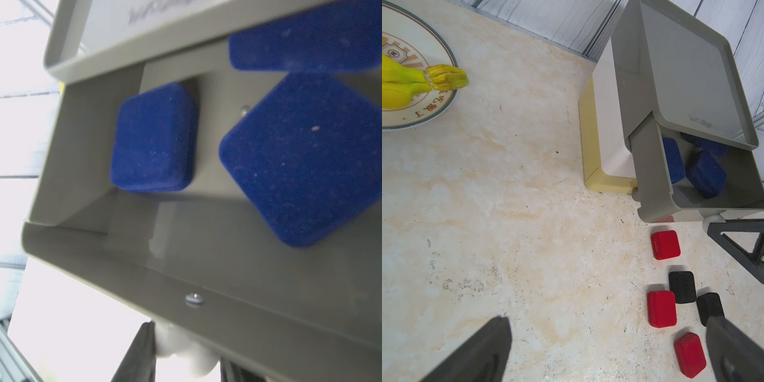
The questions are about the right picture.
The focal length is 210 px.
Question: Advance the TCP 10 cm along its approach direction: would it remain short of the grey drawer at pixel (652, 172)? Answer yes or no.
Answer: yes

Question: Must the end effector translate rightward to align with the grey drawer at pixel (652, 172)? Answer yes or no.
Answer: yes

